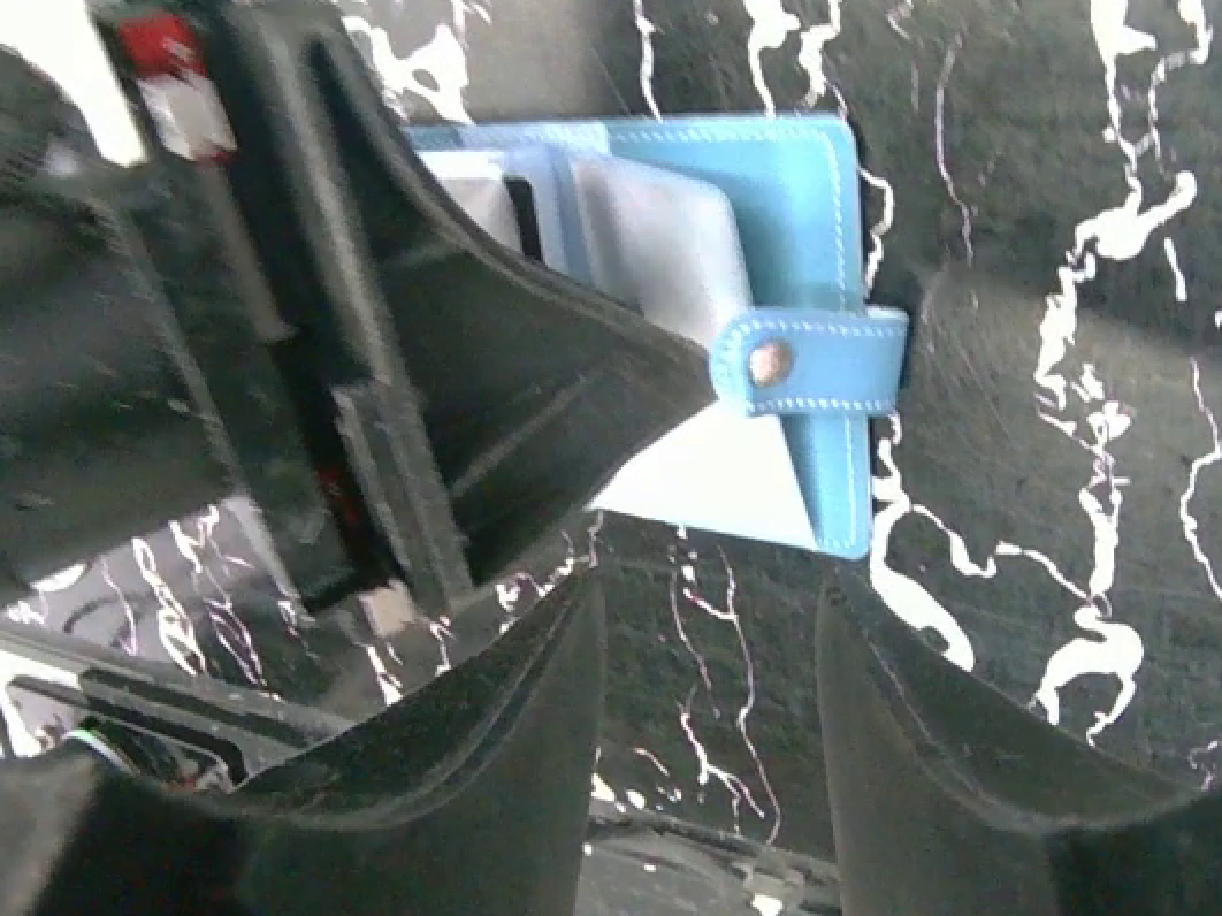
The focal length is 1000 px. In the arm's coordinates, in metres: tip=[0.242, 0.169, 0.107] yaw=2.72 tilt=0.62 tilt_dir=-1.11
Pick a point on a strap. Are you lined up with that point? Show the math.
Strap: pixel (820, 362)
Spot straight below the gripper: (905, 373)
Error right in the image ≈ -0.014 m
Error up in the image ≈ 0.005 m
Image right, in the arm's axes = (cos(yaw), sin(yaw)) = (cos(2.72), sin(2.72)) = (-0.912, 0.409)
Image up, in the arm's axes = (-sin(yaw), cos(yaw)) = (-0.409, -0.912)
Move = error right * image right + error up * image up = -0.014 * (-0.912, 0.409) + 0.005 * (-0.409, -0.912) = (0.011, -0.010) m
Goal = tip + move = (0.242, 0.169) + (0.011, -0.010) = (0.253, 0.159) m
Distance to move = sqrt(0.011^2 + (-0.010)^2) = 0.015 m
Lined up (within 0.02 m)? 0.015 < 0.02, so yes
